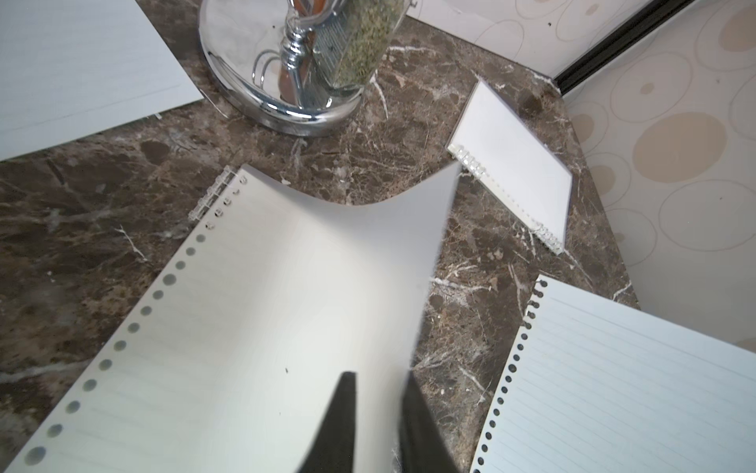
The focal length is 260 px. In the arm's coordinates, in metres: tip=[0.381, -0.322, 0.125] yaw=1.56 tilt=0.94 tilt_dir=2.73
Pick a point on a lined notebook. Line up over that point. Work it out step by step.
Lined notebook: at (266, 311)
Going straight down, the gripper lands at: (303, 367)
Offset right in the image: about -0.028 m
Offset up in the image: about 0.034 m
Image right, in the arm's axes = (cos(yaw), sin(yaw)) = (cos(1.56), sin(1.56)) = (0.011, 1.000)
Image up, in the arm's axes = (-sin(yaw), cos(yaw)) = (-1.000, 0.011)
Move = offset right * image right + offset up * image up = -0.028 * (0.011, 1.000) + 0.034 * (-1.000, 0.011) = (-0.034, -0.028) m
Target = tip + move = (0.381, -0.322) + (-0.034, -0.028) = (0.347, -0.350) m
Length of the move = sqrt((-0.034)^2 + (-0.028)^2) = 0.044 m
Already lined up (within 0.02 m)? 0.044 >= 0.02, so no
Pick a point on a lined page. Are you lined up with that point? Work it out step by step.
Lined page: at (90, 73)
Going straight down, the gripper lands at: (303, 367)
Offset right in the image: about -0.157 m
Offset up in the image: about 0.171 m
Image right, in the arm's axes = (cos(yaw), sin(yaw)) = (cos(1.56), sin(1.56)) = (0.011, 1.000)
Image up, in the arm's axes = (-sin(yaw), cos(yaw)) = (-1.000, 0.011)
Move = offset right * image right + offset up * image up = -0.157 * (0.011, 1.000) + 0.171 * (-1.000, 0.011) = (-0.173, -0.155) m
Target = tip + move = (0.381, -0.322) + (-0.173, -0.155) = (0.208, -0.477) m
Length of the move = sqrt((-0.173)^2 + (-0.155)^2) = 0.232 m
Lined up (within 0.02 m)? 0.232 >= 0.02, so no
